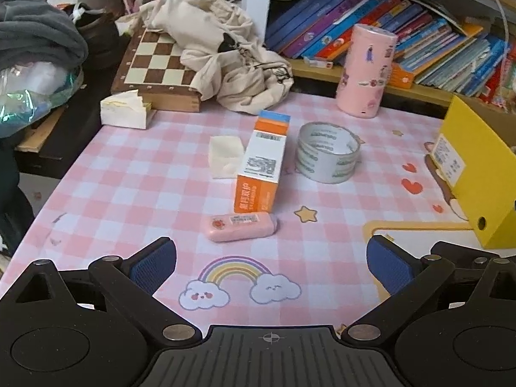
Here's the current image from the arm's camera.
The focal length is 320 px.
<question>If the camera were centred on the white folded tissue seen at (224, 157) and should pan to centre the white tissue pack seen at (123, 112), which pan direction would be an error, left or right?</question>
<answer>right</answer>
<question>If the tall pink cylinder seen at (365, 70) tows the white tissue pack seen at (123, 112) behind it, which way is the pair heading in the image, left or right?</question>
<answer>right</answer>
